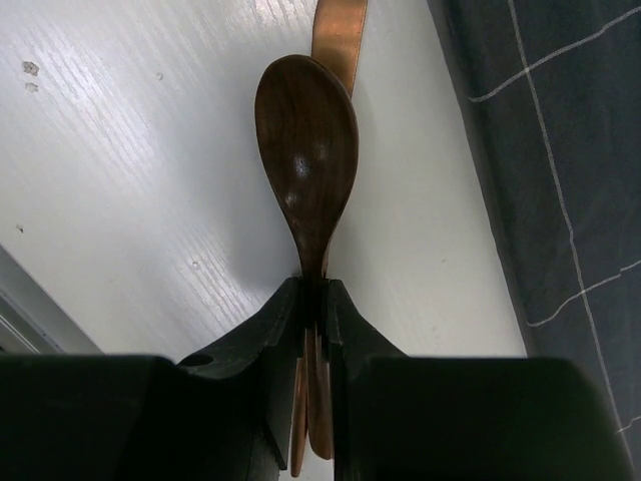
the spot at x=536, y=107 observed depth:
130 millimeters
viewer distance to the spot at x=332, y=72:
119 millimeters
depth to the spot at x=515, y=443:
29 millimeters
